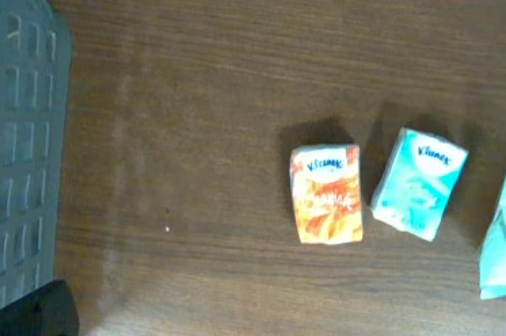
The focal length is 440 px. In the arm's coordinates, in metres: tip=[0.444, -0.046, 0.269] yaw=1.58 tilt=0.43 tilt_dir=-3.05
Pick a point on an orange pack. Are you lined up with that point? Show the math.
Orange pack: pixel (324, 165)
Spot straight below the gripper: (308, 182)
Gap right in the picture ≈ 0.013 m
Gap up in the picture ≈ 0.013 m
Picture right, in the arm's axes = (cos(yaw), sin(yaw)) = (cos(1.58), sin(1.58)) = (-0.009, 1.000)
Picture up, in the arm's axes = (-sin(yaw), cos(yaw)) = (-1.000, -0.009)
Move = gap right × picture right + gap up × picture up = 0.013 × (-0.009, 1.000) + 0.013 × (-1.000, -0.009) = (-0.013, 0.013) m
New position = tip + move = (0.444, -0.046) + (-0.013, 0.013) = (0.431, -0.033) m
Length of the move = √((-0.013)² + 0.013²) = 0.018 m
Lined up (within 0.02 m)? 0.018 < 0.02, so yes
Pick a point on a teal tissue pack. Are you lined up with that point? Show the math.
Teal tissue pack: pixel (426, 161)
Spot straight below the gripper: (308, 182)
Gap right in the picture ≈ 0.091 m
Gap up in the picture ≈ 0.017 m
Picture right, in the arm's axes = (cos(yaw), sin(yaw)) = (cos(1.58), sin(1.58)) = (-0.009, 1.000)
Picture up, in the arm's axes = (-sin(yaw), cos(yaw)) = (-1.000, -0.009)
Move = gap right × picture right + gap up × picture up = 0.091 × (-0.009, 1.000) + 0.017 × (-1.000, -0.009) = (-0.018, 0.091) m
New position = tip + move = (0.444, -0.046) + (-0.018, 0.091) = (0.426, 0.045) m
Length of the move = √((-0.018)² + 0.091²) = 0.093 m
Lined up (within 0.02 m)? 0.093 ≥ 0.02, so no
